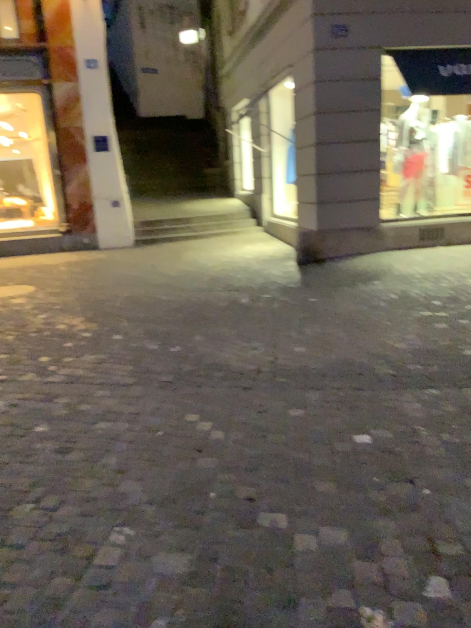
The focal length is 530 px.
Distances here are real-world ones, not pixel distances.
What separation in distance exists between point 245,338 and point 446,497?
2316 millimetres

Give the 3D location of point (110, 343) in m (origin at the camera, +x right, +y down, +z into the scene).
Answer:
(-1.00, 0.29, 4.24)

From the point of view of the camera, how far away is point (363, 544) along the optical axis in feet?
5.94

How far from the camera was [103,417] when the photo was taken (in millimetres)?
2928

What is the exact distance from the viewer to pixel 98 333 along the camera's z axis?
451 cm

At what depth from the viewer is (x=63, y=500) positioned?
215cm

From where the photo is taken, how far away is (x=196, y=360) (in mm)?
3771

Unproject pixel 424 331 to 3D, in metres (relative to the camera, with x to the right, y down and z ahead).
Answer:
(1.48, 0.19, 4.09)

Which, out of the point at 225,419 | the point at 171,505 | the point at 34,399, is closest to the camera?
the point at 171,505

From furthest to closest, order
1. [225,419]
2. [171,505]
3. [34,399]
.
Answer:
[34,399], [225,419], [171,505]

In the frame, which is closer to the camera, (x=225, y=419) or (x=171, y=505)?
(x=171, y=505)

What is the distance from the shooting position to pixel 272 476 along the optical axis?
2.26m

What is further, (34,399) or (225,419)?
(34,399)

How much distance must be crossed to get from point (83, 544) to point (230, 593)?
0.58 meters

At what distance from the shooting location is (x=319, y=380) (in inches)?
130

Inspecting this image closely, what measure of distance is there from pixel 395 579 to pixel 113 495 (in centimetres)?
113

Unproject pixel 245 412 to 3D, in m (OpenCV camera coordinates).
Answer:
(0.06, 0.58, 2.91)

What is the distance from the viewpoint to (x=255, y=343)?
406 centimetres

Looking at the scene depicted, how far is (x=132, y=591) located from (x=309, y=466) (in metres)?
0.96

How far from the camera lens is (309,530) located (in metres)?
1.90

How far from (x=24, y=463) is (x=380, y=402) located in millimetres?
1872

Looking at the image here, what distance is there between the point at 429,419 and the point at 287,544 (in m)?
1.22
